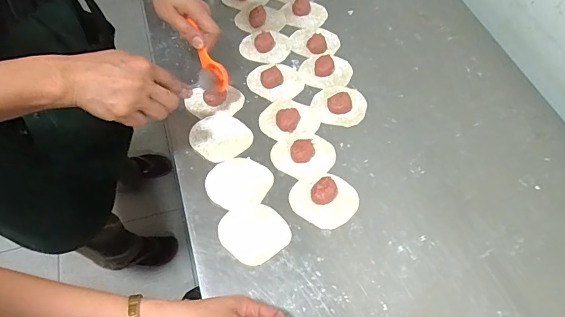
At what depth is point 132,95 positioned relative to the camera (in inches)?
17.04

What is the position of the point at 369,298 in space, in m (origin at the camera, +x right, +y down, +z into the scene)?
(0.103, 0.165, 0.466)

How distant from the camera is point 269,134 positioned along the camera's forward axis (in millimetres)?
582

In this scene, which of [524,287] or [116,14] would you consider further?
[116,14]

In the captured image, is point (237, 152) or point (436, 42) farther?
point (436, 42)

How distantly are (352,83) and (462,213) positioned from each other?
26.1 cm

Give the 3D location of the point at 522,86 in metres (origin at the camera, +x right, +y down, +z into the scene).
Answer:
(0.404, -0.121, 0.662)

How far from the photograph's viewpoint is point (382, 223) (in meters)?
0.52

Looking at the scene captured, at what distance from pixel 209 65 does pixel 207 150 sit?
12.1 centimetres

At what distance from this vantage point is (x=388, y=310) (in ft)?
1.50

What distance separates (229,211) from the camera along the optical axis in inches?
20.17

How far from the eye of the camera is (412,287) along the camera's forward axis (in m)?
0.47

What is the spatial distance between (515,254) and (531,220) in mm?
62

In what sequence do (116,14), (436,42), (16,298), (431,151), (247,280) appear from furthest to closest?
(116,14), (436,42), (431,151), (247,280), (16,298)

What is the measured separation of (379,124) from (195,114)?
28.1 cm

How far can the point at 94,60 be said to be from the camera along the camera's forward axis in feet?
1.44

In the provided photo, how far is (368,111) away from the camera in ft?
2.04

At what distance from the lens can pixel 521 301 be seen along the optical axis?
0.47 meters

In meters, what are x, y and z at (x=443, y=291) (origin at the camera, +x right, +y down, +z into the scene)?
(0.194, 0.160, 0.474)

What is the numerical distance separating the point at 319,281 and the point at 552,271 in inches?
11.66

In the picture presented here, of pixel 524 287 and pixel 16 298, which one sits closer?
pixel 16 298

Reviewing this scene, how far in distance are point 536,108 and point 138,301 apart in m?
0.65

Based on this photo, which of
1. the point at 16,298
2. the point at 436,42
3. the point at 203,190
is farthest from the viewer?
the point at 436,42
